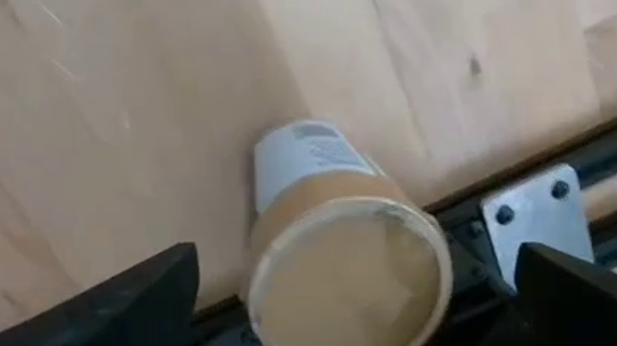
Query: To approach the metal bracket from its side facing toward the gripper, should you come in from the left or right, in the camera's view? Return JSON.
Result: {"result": "left"}
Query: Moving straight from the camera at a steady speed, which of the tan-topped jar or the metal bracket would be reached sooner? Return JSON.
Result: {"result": "the tan-topped jar"}
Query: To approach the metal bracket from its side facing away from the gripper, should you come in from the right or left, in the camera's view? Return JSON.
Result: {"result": "right"}
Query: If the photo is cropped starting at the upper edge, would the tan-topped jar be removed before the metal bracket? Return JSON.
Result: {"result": "no"}
